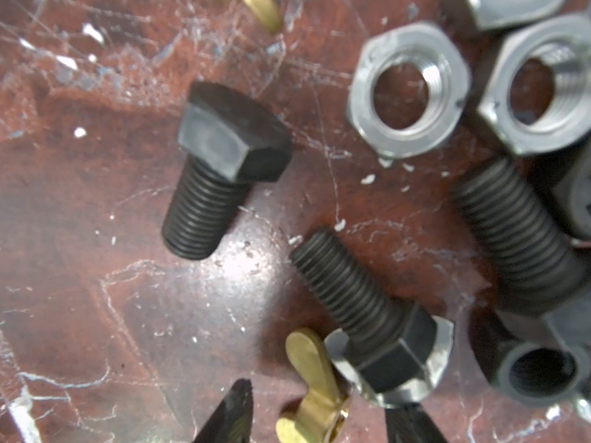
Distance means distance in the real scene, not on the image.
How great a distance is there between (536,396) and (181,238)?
106mm

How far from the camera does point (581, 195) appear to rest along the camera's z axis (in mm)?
59

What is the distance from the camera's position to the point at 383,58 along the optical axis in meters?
0.061

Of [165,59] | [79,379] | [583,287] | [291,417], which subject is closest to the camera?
[583,287]

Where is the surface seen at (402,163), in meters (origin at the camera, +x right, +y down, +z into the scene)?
(0.029, -0.014, 0.076)

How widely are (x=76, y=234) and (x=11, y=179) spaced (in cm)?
2.5

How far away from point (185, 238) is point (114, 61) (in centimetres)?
5.1

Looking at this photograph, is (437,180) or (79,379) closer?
(437,180)

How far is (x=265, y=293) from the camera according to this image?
0.097m

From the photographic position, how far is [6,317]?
0.121m

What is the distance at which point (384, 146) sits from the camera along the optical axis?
6.5cm

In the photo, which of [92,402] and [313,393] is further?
[92,402]

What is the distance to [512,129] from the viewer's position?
0.060 metres

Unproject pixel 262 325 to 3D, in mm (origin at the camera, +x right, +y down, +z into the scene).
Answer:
(-11, 34, 101)

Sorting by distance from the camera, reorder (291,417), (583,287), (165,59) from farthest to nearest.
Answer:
(291,417), (165,59), (583,287)

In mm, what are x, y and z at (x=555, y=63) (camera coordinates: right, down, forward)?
(57, -32, 60)

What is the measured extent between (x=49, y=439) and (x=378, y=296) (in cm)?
16.7

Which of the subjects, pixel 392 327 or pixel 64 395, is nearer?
pixel 392 327

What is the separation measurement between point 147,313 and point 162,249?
2.6 centimetres

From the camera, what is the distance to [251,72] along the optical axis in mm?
79

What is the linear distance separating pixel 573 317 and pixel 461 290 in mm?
28

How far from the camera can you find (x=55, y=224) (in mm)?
104

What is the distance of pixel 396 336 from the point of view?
71 mm
